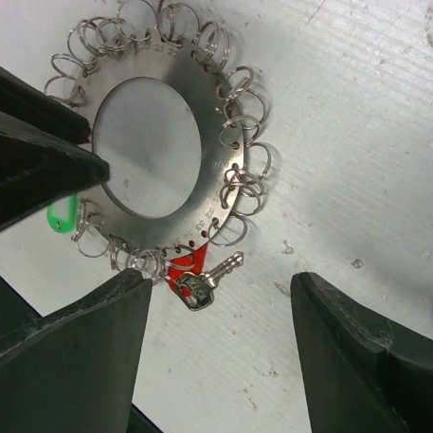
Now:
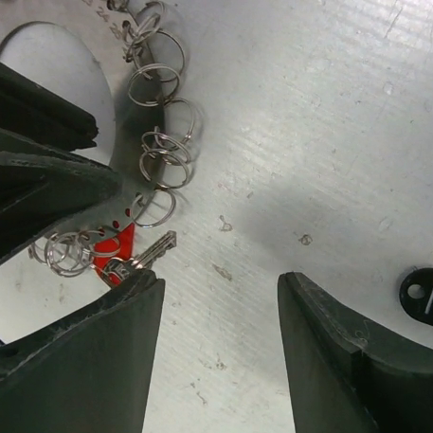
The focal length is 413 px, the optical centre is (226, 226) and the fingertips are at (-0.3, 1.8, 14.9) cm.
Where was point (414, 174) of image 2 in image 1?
out of view
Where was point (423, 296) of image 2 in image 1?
out of view
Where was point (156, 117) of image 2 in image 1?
[237, 156]
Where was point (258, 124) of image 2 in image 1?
[322, 167]
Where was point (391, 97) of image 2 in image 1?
out of view
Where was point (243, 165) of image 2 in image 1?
[308, 199]
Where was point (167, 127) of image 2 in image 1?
[245, 165]
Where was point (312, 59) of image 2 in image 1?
[370, 117]
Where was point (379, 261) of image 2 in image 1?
[420, 285]
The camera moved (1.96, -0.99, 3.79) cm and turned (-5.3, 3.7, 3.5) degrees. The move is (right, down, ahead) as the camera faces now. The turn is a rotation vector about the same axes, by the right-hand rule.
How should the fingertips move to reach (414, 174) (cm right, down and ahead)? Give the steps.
In image 1: out of view, so can't triangulate
Depth ~ 15.0 cm
Right of the camera = (x - centre x) * depth / focal length = (414 - 226) * 15.0 / 413 = 6.8 cm
Down from the camera = (y - centre y) * depth / focal length = (174 - 226) * 15.0 / 413 = -1.9 cm
From the fingertips = (right, down, depth) - fingertips = (6.8, -1.9, 15.0) - (-0.3, 1.8, 14.9) = (7.1, -3.7, 0.1) cm
Between the fingers? no
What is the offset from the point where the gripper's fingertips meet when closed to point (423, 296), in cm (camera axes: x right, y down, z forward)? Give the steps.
In image 1: out of view, so can't triangulate
Depth ~ 15.9 cm
Right of the camera = (x - centre x) * depth / focal length = (423 - 226) * 15.9 / 413 = 7.6 cm
Down from the camera = (y - centre y) * depth / focal length = (296 - 226) * 15.9 / 413 = 2.7 cm
From the fingertips = (right, down, depth) - fingertips = (7.6, 2.7, 15.9) - (-0.3, 1.8, 14.9) = (7.9, 0.9, 1.0) cm
Between the fingers? no
